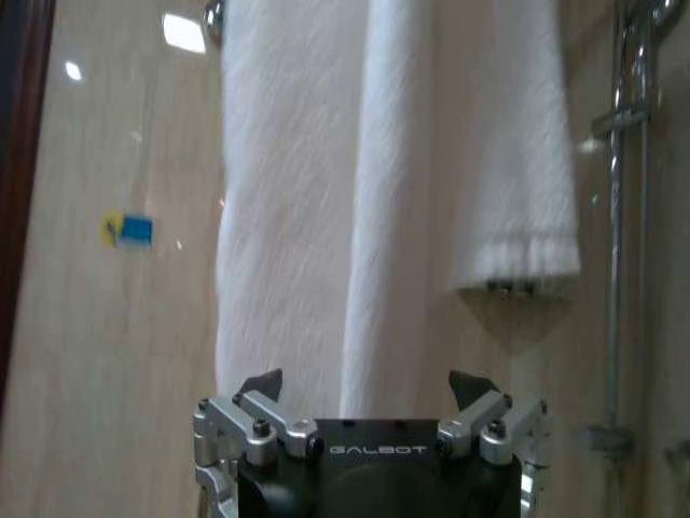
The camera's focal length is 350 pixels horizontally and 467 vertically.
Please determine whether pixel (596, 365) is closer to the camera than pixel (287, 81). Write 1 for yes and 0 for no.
0
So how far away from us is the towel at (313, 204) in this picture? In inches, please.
8.8
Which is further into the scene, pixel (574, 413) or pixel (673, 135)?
pixel (574, 413)
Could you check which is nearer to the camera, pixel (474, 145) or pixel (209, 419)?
pixel (209, 419)
